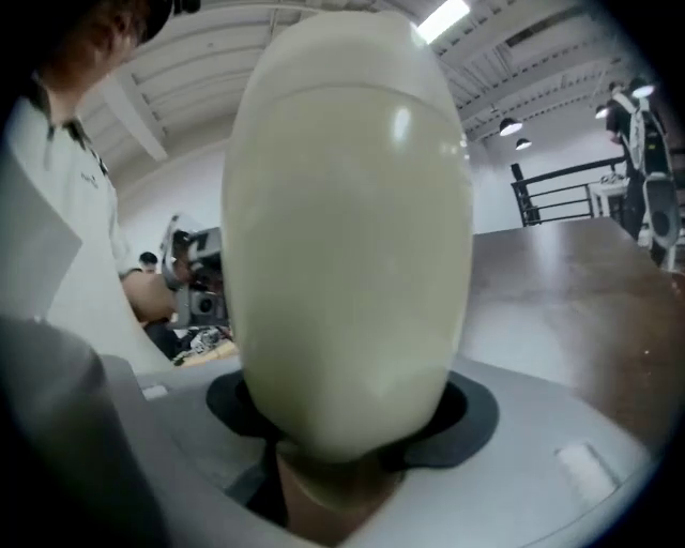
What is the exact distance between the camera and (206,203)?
4.342ft

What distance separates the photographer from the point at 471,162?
309.5 cm

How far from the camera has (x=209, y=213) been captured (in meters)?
1.35
